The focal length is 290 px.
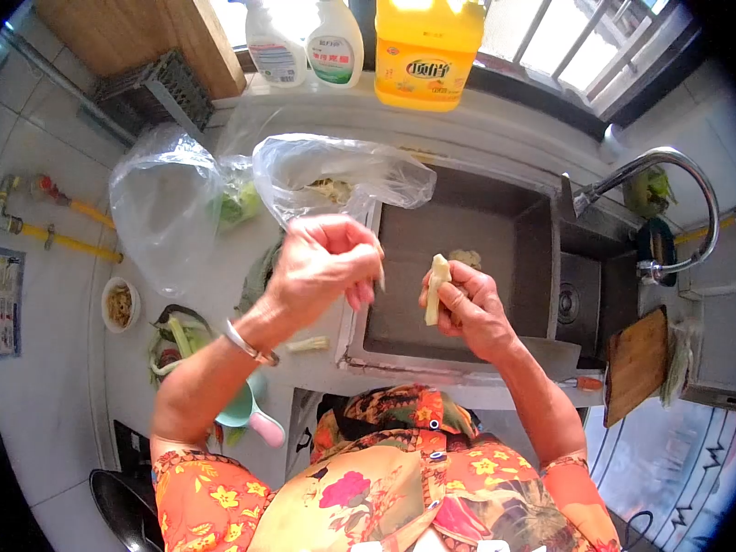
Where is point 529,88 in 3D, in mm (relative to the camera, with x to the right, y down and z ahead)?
(374, -432, 467)

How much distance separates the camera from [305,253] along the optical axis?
8.24 inches

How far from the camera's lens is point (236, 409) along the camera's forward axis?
1.170 ft

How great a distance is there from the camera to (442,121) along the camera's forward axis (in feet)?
1.70

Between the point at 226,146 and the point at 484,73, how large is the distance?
22.89 inches

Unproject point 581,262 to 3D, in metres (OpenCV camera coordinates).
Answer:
(0.635, -0.049, 0.671)

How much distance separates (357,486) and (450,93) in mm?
517

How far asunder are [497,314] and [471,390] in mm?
278

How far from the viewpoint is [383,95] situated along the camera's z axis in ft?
1.34

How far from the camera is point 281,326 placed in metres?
0.21

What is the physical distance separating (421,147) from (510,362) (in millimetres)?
443

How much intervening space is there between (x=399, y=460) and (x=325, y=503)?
8.6 centimetres

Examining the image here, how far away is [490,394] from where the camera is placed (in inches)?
18.66

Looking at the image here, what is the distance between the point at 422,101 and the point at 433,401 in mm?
473

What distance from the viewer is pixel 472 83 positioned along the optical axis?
0.51m

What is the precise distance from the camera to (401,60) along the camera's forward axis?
0.31 m

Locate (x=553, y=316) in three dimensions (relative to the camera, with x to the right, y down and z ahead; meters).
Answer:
(0.375, 0.076, 0.482)

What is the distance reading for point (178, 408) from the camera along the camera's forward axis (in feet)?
0.65
